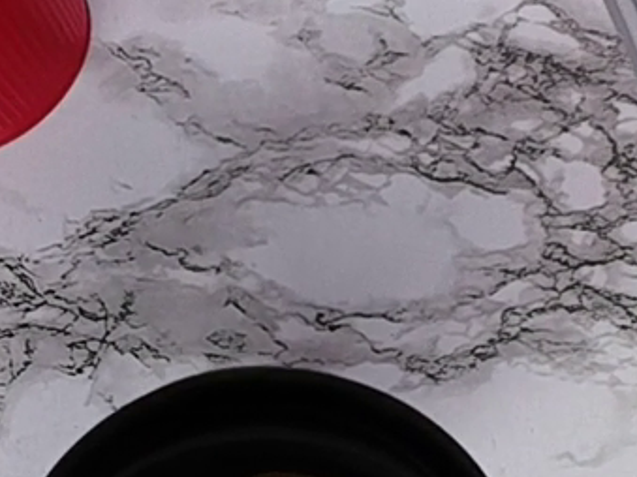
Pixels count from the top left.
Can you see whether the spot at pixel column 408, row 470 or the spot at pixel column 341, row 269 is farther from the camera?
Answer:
spot at pixel column 341, row 269
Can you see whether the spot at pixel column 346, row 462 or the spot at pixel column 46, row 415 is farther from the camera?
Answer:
spot at pixel column 46, row 415
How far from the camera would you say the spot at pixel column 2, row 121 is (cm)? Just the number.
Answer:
23
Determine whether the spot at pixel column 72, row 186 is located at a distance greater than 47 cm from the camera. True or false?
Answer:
False.
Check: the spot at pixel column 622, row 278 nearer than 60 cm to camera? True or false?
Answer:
True.
